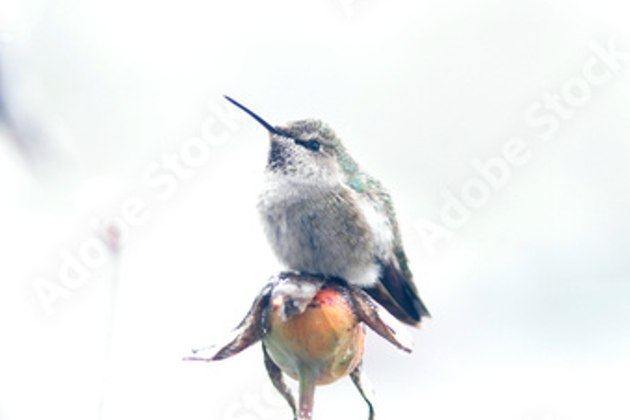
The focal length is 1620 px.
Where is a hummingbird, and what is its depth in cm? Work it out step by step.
Position in the image: (333, 216)
Endpoints: (225, 95), (417, 324)
Apparent span = sqrt((417 - 225)^2 + (324 - 95)^2) = 299 px
Real span ≈ 9.1 cm
Distance from the camera = focal length * real span / apparent span = 1620 * 9.1 / 299 = 49.3 cm
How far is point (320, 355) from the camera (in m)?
0.402
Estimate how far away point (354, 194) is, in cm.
49.9
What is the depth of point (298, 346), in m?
0.403
